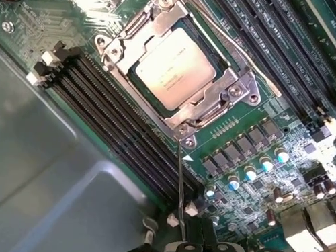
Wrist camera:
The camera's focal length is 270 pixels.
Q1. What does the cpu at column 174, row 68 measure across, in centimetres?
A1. 4.3 cm

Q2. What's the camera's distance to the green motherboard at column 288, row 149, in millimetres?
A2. 190 mm

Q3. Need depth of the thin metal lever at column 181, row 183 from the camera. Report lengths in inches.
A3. 8.2 in

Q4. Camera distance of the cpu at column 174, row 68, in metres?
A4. 0.171 m

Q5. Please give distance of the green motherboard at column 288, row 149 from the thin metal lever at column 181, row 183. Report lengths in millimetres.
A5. 84 mm

